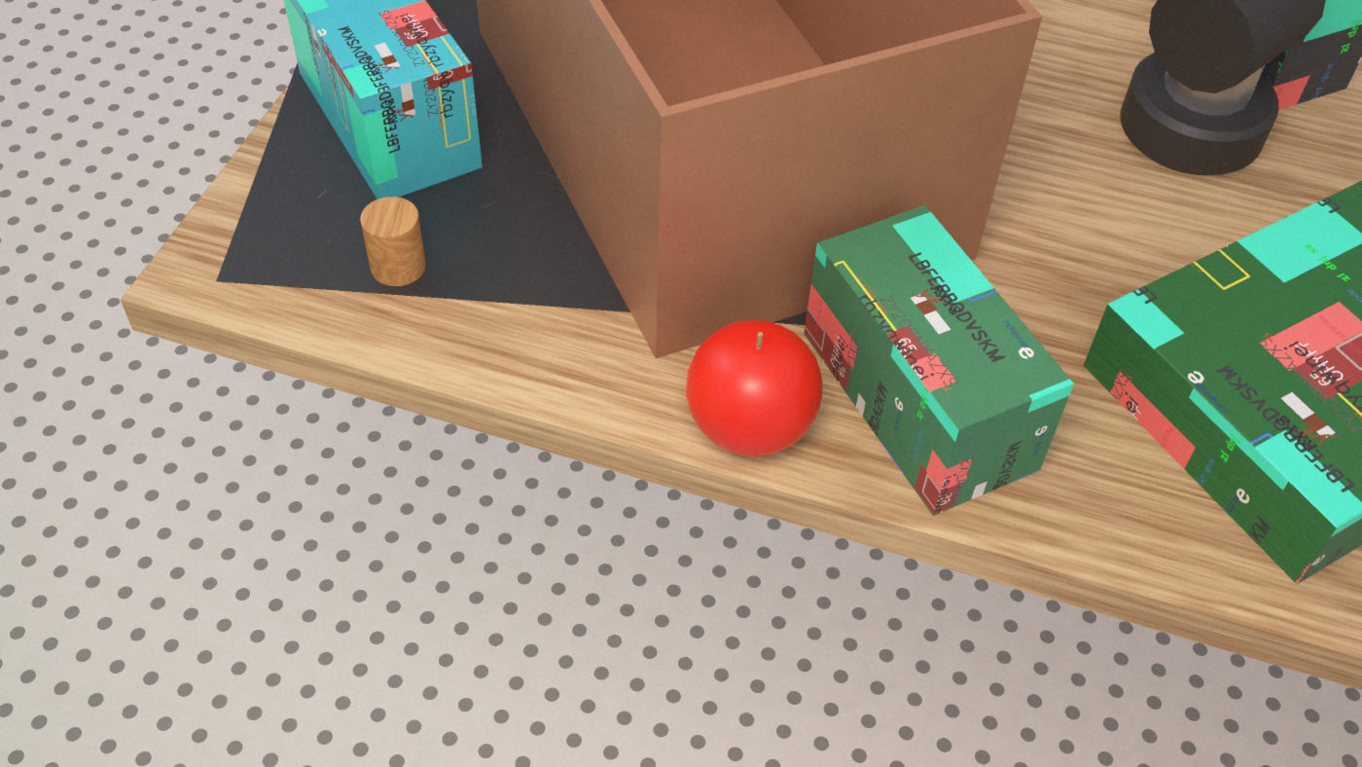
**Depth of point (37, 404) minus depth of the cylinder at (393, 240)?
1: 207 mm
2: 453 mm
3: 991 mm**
3

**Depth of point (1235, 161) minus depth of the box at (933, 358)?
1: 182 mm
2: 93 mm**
1

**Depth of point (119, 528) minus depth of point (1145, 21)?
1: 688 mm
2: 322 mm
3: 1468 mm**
1

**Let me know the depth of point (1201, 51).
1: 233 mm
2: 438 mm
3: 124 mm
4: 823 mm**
4

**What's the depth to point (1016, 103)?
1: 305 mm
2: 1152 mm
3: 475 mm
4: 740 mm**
4

